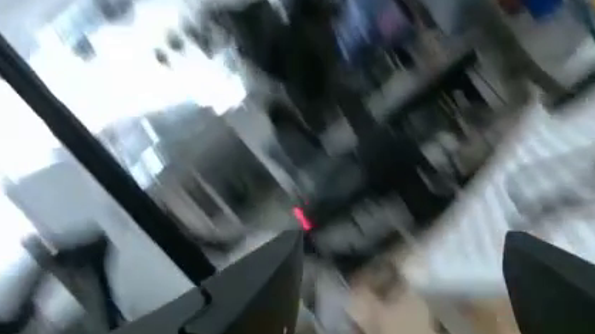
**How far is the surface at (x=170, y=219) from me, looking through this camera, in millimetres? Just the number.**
791

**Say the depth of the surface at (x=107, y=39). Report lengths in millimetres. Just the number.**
3142

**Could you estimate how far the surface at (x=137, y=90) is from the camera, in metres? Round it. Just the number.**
3.18

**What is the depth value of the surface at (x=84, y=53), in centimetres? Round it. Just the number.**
312

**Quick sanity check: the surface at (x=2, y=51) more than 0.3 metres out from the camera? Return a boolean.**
true

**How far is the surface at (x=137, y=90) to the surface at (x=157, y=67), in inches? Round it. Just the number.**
8

